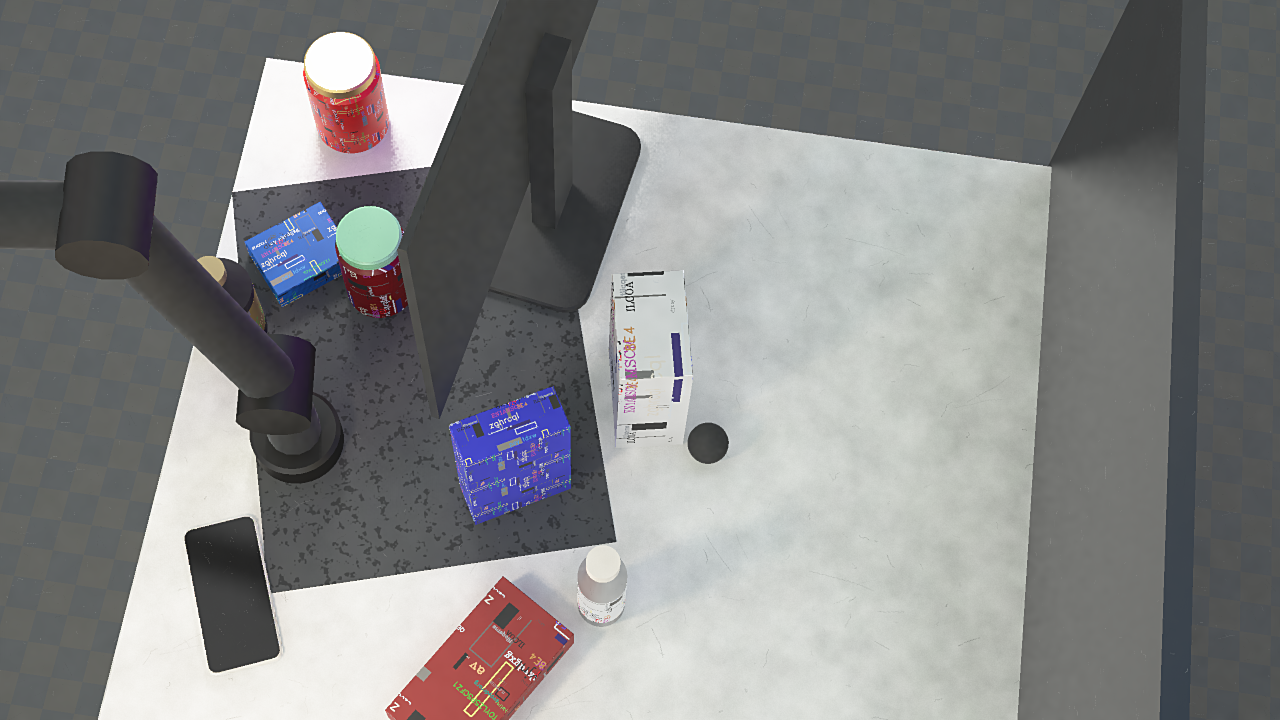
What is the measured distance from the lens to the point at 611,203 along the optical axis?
6.163 ft

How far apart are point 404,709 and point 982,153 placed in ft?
4.475

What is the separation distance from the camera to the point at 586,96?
2664 millimetres

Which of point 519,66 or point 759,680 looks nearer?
point 519,66

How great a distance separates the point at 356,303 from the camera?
181.1 cm

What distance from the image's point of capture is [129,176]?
1.320 metres

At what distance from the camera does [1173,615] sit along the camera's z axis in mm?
1267

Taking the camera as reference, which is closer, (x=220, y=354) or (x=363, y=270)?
(x=220, y=354)

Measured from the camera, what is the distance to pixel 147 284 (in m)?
1.386

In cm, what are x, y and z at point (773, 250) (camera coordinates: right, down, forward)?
(13.6, -11.1, 187.6)

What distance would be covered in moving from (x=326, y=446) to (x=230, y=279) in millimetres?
180

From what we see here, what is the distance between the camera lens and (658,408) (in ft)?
5.566

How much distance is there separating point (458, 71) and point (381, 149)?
31.20 inches

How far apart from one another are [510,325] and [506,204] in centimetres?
16.7

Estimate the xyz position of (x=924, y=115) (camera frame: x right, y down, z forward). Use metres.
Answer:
(0.411, -0.354, 2.669)

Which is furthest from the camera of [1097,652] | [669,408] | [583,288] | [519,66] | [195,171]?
[195,171]

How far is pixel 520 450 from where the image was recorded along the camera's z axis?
1.617m

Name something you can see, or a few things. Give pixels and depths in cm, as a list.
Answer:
- box (486,661): 166.8 cm
- monitor (492,178): 160.7 cm
